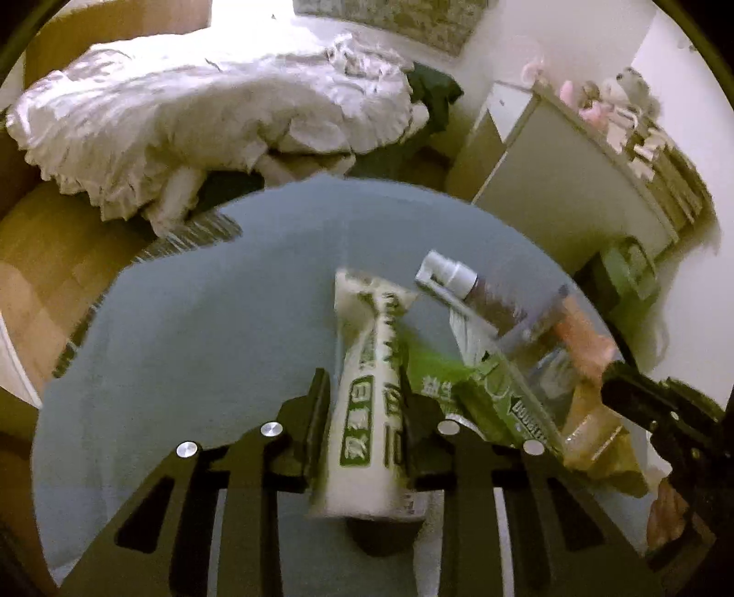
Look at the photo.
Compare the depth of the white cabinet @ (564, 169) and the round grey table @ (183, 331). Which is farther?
Checking the white cabinet @ (564, 169) against the round grey table @ (183, 331), the farther from the camera turns out to be the white cabinet.
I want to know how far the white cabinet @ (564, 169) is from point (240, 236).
The 3D distance between the white cabinet @ (564, 169) and point (240, 236) comes to 68 centimeters.
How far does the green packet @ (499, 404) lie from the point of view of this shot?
The green packet @ (499, 404) is at a depth of 12 centimeters.
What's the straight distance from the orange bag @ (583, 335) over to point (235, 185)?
Measured in 3D, the distance from the orange bag @ (583, 335) to point (235, 185) is 44 centimeters.
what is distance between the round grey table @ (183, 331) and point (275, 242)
Between the round grey table @ (183, 331) and point (275, 242), the distance is 8 centimeters.
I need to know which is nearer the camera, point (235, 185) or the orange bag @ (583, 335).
Of point (235, 185) and the orange bag @ (583, 335), the one in front from the camera's view is the orange bag @ (583, 335).
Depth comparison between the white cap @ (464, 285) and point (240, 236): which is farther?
In terms of distance to the camera, between the white cap @ (464, 285) and point (240, 236) the larger belongs to the white cap @ (464, 285).
